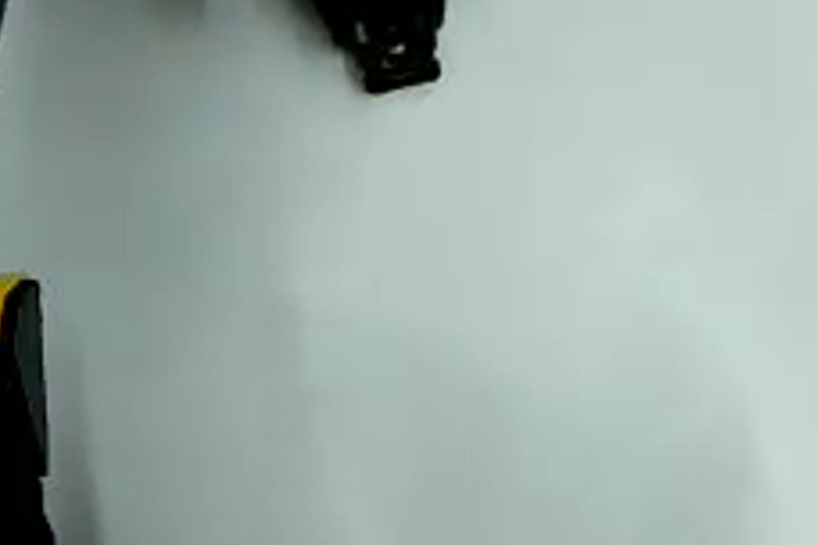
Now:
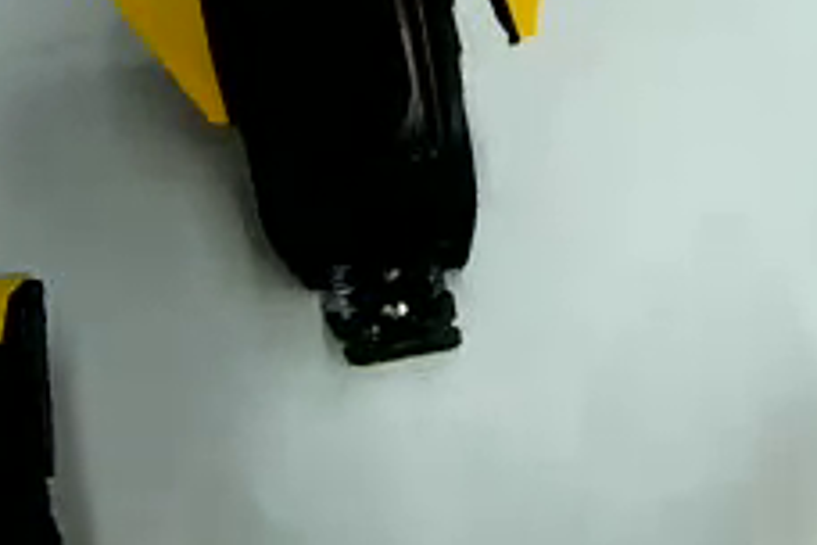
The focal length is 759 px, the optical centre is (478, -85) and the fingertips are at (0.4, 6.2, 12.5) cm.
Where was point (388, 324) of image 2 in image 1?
[391, 56]
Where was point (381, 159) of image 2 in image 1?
out of view
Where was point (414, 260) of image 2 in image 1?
[406, 15]
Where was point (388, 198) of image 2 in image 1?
out of view
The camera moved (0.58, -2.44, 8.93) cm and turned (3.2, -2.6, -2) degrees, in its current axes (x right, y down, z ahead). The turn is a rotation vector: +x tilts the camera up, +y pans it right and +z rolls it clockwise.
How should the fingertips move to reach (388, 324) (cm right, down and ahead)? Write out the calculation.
In image 1: (391, 56)
Lens distortion: too large to triangulate
Depth: about 13.7 cm
Right of the camera: about -1.8 cm
Down from the camera: about 8.3 cm
From the fingertips = (right, down, depth) - fingertips = (-1.8, 8.3, 13.7) - (0.4, 6.2, 12.5) = (-2.2, 2.1, 1.2) cm
If I closed now, would that point be between the fingertips? no
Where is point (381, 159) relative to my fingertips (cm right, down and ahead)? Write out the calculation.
In image 1: out of view, so can't triangulate
Depth: about 13.2 cm
Right of the camera: about -1.8 cm
Down from the camera: about 4.4 cm
From the fingertips = (right, down, depth) - fingertips = (-1.8, 4.4, 13.2) - (0.4, 6.2, 12.5) = (-2.2, -1.8, 0.7) cm
If I closed now, would that point be between the fingertips? maybe
